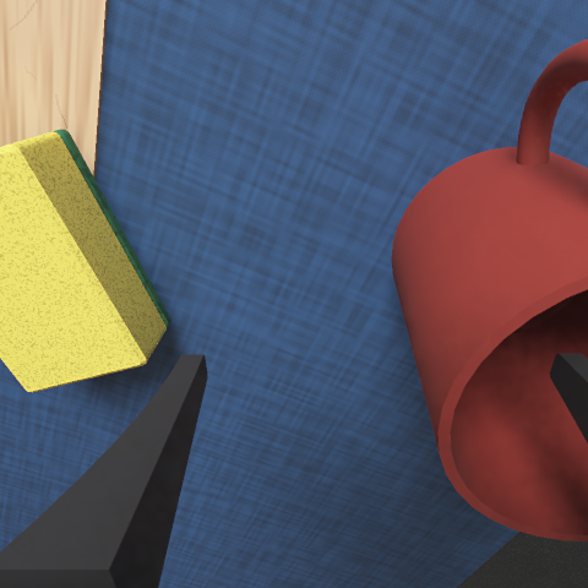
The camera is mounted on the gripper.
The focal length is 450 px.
- Along the gripper's own up/down axis, how far is the sponge at (38, 262) from the gripper's pointing line? Roughly is fine.
- up by 8 millimetres
- How far sideways, vertically and forward or back is the mug at (534, 256) from the tool tip? Roughly is fine.
- right by 32 millimetres / up by 38 millimetres / back by 8 millimetres
- What move in the plane at right angles to the fingers makes the tool tip face point (353, 53) head-on? Roughly is fine.
- left by 4 millimetres / up by 76 millimetres
- how far till the fingertips are even with the sponge at (38, 262)
Roughly is fine.
- 50 millimetres
- Compute the distance from the fingertips to point (333, 251). Roughly is fine.
- 83 millimetres
- How far from the tips of my gripper is point (159, 256)? Roughly is fine.
- 124 millimetres
- Is the sponge at (38, 262) left or right of the gripper, and by how much? Roughly is fine.
- left by 123 millimetres
